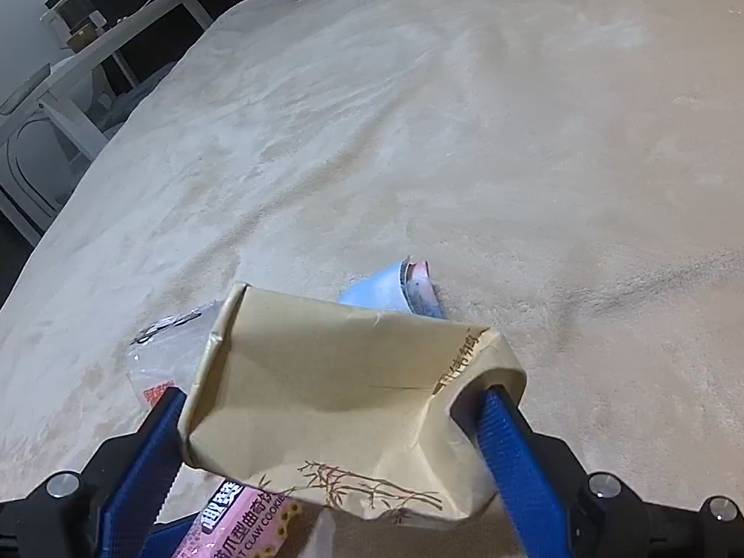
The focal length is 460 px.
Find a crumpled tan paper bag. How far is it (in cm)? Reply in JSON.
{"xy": [337, 403], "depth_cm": 10.6}
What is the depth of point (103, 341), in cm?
35.2
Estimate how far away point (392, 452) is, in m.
0.103
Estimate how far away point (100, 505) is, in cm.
6.5
